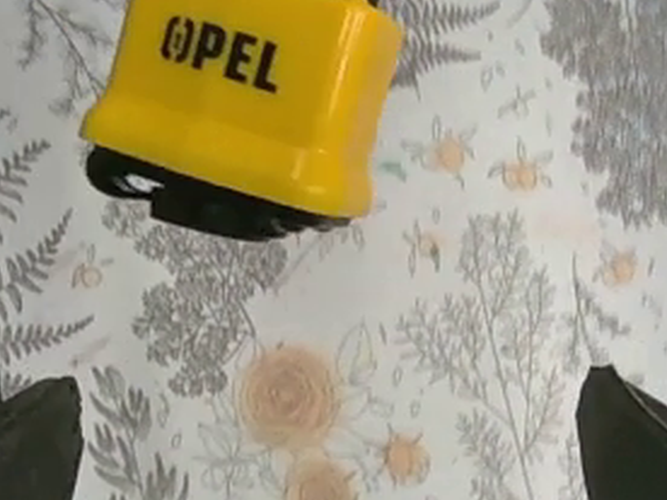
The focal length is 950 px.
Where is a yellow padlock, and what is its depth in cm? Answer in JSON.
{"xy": [233, 117], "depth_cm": 14.8}
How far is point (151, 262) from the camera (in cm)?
37.8
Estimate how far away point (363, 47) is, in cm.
14.3
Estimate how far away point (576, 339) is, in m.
0.417
